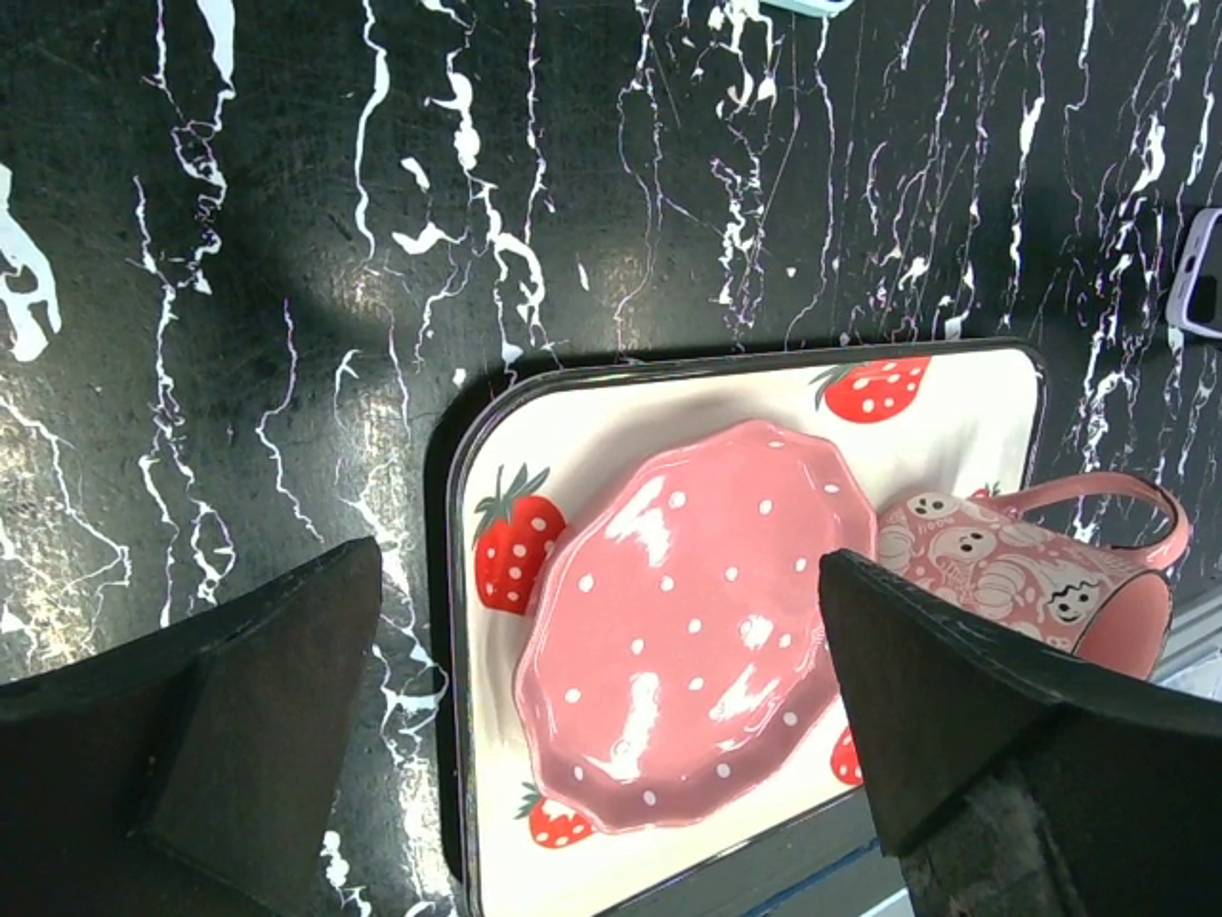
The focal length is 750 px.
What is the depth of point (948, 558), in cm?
35.0
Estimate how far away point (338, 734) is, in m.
0.13
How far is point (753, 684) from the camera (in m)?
0.37
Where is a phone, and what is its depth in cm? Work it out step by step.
Position in the image: (1180, 304)
Opposite edges: (1194, 218), (1194, 333)
Apparent size = 333 − 218 = 115 px
True size ≈ 7.8 cm
Depth = focal length × true size / apparent size = 750 × 7.8 / 115 = 50.9 cm
